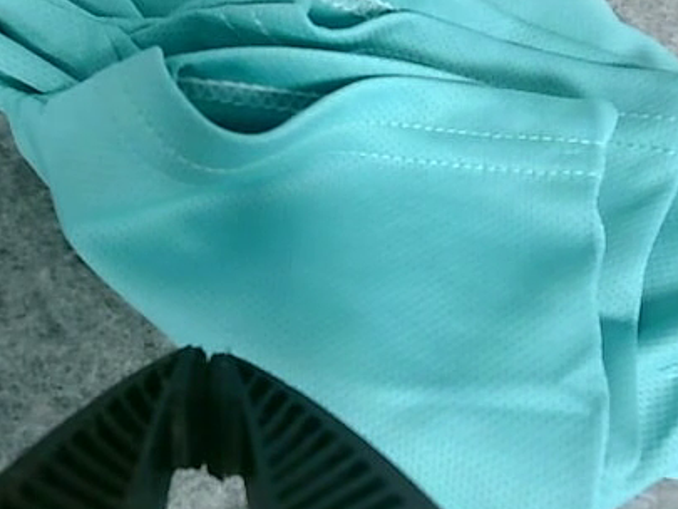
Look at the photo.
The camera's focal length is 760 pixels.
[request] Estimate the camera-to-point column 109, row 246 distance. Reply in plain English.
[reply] About 14.2 cm.
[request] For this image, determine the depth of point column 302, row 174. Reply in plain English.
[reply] Somewhere near 14.5 cm.
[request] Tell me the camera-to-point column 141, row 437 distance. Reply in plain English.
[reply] 10.6 cm or so.
